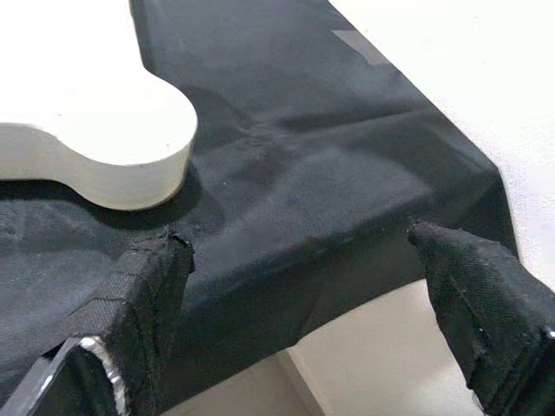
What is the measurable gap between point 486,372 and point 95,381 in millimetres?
74

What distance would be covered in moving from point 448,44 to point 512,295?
1.401ft

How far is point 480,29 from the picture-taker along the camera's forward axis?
1.235 feet

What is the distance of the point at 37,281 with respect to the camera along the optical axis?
0.526 ft

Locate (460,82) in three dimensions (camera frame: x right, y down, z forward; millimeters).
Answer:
(210, -147, 401)

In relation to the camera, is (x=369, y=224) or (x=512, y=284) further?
(x=369, y=224)

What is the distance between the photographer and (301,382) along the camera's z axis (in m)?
0.825

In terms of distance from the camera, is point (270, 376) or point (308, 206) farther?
point (270, 376)

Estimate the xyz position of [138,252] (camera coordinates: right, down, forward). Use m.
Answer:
(-0.032, 0.010, 0.080)

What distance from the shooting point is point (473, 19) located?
0.382 meters

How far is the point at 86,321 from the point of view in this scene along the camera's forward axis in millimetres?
61

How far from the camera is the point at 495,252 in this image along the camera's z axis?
3.06 inches

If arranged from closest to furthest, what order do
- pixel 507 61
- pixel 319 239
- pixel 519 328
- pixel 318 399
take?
pixel 519 328, pixel 319 239, pixel 507 61, pixel 318 399

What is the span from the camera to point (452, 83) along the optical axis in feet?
1.339

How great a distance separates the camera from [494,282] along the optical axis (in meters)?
0.072

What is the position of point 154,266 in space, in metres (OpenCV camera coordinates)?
(-0.028, 0.013, 0.079)

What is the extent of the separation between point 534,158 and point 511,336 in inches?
14.47

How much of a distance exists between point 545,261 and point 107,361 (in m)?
0.423

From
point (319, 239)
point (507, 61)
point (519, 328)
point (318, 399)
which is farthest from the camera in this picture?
point (318, 399)

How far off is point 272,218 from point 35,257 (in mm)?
126

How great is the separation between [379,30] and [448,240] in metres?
0.467

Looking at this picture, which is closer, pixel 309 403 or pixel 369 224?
pixel 369 224

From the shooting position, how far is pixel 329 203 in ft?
0.796
